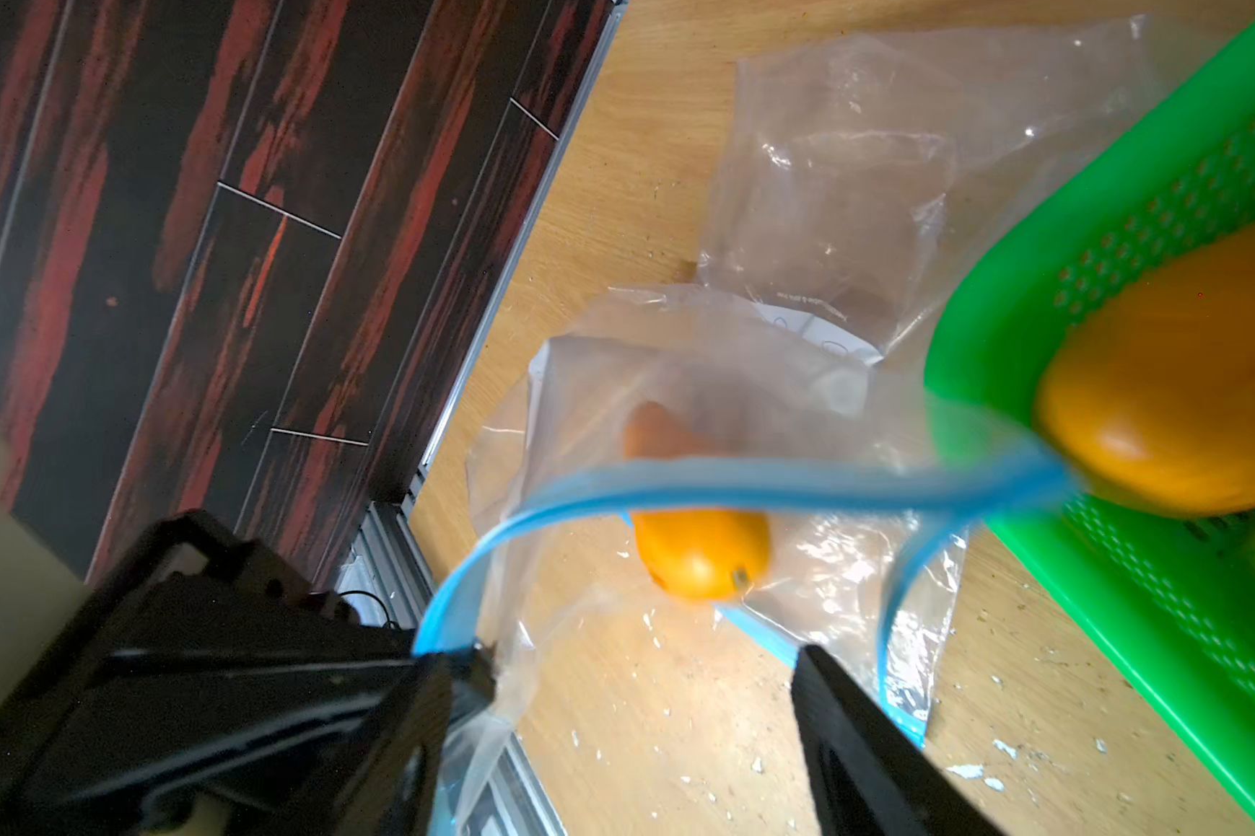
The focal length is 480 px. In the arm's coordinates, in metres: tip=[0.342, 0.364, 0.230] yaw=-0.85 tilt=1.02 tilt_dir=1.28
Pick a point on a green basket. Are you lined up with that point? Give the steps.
Green basket: at (1112, 578)
Where the gripper would land if it went straight down: (885, 623)
Gap right in the image ≈ 0.085 m
Gap up in the image ≈ 0.019 m
Image right, in the arm's axes = (cos(yaw), sin(yaw)) = (cos(-0.85), sin(-0.85)) = (0.660, -0.751)
Image up, in the arm's axes = (-sin(yaw), cos(yaw)) = (0.751, 0.660)
Move = gap right * image right + gap up * image up = 0.085 * (0.660, -0.751) + 0.019 * (0.751, 0.660) = (0.070, -0.051) m
Target = tip + move = (0.342, 0.364) + (0.070, -0.051) = (0.412, 0.313) m
Distance to move = sqrt(0.070^2 + (-0.051)^2) = 0.087 m
Lined up (within 0.02 m)? 0.087 >= 0.02, so no
